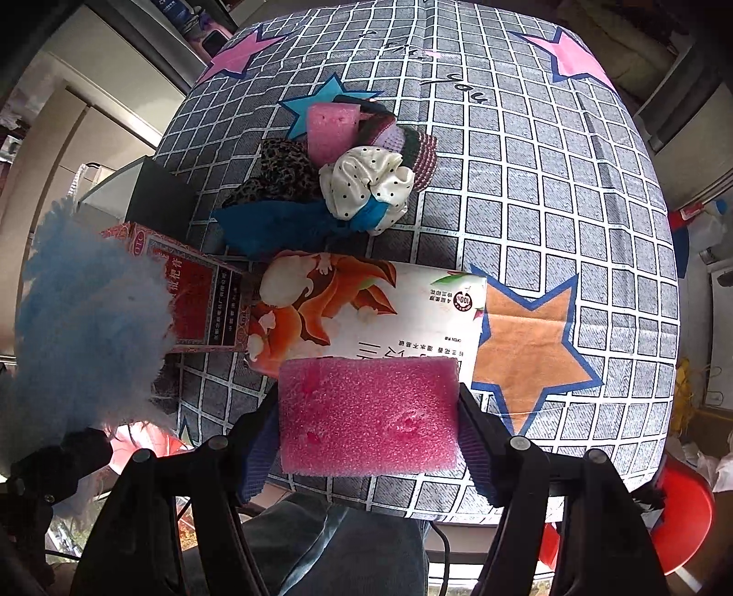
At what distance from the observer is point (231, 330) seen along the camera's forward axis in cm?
22.7

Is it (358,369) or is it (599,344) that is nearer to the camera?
(358,369)

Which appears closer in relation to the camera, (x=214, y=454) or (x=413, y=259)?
(x=214, y=454)

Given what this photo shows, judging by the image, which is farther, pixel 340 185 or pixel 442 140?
pixel 442 140

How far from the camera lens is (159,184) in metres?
0.224

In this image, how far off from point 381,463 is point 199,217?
1.088 ft

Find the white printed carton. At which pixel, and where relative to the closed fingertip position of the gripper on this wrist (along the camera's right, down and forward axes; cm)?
(367, 316), offset (-0.2, -3.5, 3.9)

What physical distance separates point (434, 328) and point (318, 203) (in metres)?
0.150

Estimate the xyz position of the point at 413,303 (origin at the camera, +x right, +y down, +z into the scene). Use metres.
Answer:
(0.026, -0.006, 0.166)

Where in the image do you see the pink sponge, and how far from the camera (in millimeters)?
(369,414), 97 millimeters

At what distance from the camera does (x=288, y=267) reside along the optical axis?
18.4cm

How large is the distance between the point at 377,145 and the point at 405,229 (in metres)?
0.077

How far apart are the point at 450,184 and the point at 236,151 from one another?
0.256 metres

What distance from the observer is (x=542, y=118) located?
222 mm

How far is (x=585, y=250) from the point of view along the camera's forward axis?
0.204m

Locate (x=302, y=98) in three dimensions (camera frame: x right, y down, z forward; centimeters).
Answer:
(-8.6, -27.5, 27.9)

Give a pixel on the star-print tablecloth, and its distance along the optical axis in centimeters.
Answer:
(549,184), 21.7 centimeters

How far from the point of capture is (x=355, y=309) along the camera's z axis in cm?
17.1

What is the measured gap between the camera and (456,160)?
23.5 centimetres

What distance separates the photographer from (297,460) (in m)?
0.094
